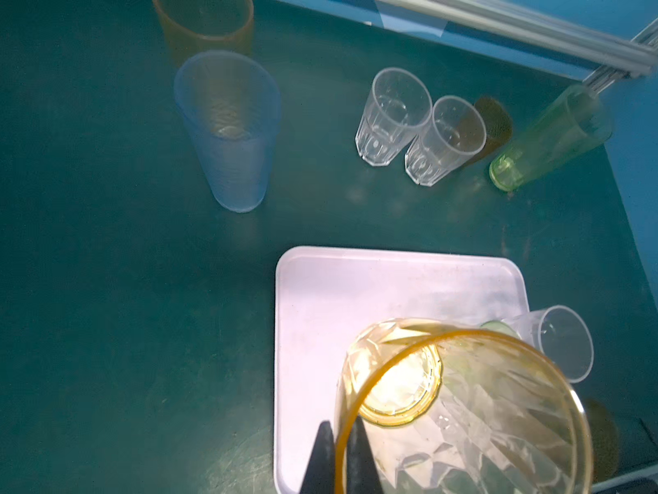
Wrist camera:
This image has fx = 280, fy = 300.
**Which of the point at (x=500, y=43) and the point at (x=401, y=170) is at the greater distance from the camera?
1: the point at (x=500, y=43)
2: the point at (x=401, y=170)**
1

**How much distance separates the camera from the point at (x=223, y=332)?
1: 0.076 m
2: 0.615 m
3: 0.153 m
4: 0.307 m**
4

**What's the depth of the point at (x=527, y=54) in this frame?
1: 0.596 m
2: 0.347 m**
1

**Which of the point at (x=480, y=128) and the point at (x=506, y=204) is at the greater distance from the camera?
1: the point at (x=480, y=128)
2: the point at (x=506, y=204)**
2

